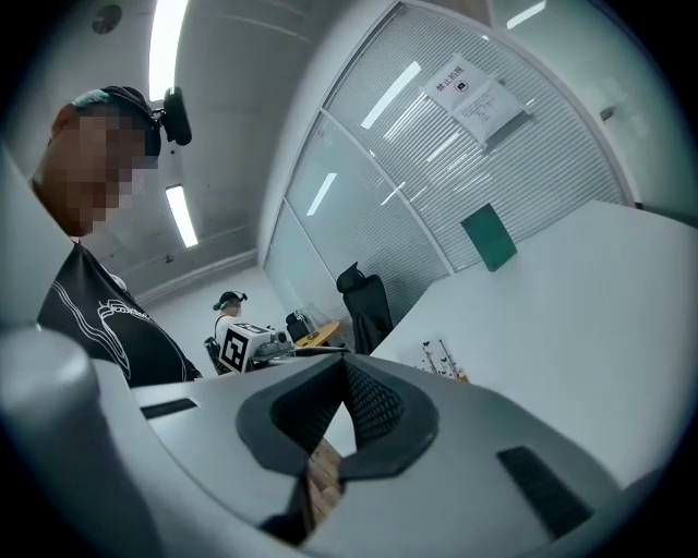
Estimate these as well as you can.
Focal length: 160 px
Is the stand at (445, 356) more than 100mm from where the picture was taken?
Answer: Yes
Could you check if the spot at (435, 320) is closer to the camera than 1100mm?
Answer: Yes
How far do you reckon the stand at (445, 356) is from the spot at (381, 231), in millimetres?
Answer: Roughly 1088mm
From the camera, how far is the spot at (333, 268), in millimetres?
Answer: Roughly 1796mm
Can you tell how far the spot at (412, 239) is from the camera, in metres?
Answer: Roughly 1.055m
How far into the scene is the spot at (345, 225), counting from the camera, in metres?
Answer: Roughly 1.447m
